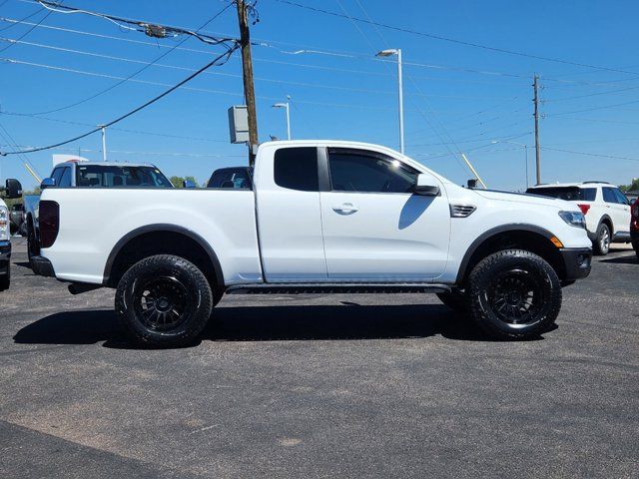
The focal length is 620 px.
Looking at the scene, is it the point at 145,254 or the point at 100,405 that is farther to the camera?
the point at 145,254

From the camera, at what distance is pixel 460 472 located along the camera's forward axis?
321 centimetres

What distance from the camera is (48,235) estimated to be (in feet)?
19.3

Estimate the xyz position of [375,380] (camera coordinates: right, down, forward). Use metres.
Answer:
(0.44, 1.10, 4.80)

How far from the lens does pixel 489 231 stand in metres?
6.07

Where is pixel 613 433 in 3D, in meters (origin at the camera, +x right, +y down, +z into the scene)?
(1.76, 1.17, 3.69)

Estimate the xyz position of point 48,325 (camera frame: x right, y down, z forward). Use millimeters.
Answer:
(-3131, 998, 7105)

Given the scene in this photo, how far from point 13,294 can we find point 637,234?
11806 mm

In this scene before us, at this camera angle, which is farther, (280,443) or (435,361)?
(435,361)

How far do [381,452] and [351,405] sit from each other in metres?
0.79

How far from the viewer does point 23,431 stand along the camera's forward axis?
383 cm

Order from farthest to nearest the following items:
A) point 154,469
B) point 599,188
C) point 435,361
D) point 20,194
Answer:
point 599,188 → point 20,194 → point 435,361 → point 154,469

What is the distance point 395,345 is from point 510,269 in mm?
1347

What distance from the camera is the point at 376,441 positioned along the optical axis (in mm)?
3611

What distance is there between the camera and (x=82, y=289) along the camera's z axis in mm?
6191

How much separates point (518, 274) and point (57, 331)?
4.94 meters

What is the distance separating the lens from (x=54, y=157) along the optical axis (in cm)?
3641

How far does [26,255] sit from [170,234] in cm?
1258

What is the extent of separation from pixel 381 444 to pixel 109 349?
3.34 metres

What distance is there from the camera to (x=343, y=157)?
20.4 feet

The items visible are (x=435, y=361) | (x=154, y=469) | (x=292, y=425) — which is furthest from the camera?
(x=435, y=361)

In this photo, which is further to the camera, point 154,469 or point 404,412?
point 404,412

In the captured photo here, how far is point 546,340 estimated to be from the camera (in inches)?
239
